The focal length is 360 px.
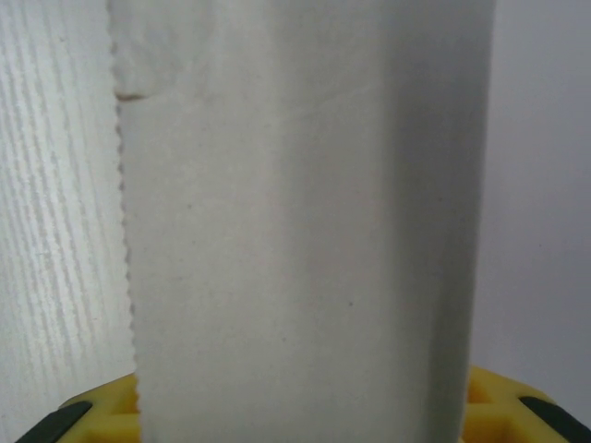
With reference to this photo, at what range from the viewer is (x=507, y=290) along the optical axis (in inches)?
6.25

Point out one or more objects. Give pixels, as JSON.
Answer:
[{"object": "plain cardboard panel", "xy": [305, 231]}]

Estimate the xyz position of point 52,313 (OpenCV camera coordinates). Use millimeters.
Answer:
(-93, 35, 135)

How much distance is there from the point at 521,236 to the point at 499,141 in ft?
0.141

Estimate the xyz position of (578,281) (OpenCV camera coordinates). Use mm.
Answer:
(128, 27, 163)

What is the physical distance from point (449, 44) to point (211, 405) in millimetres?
143

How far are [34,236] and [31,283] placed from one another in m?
0.018

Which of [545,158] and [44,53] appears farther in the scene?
[545,158]

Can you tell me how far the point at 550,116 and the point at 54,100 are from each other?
19.0cm

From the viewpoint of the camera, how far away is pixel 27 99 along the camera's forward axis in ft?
0.401

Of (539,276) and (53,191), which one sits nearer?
(53,191)

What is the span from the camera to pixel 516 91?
144 mm

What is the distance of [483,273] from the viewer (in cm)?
15.6

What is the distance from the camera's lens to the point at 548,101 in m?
0.146

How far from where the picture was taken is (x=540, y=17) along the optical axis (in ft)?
0.460

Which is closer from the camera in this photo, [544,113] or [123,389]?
[123,389]

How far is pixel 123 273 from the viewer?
0.136 meters

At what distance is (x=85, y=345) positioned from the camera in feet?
0.454
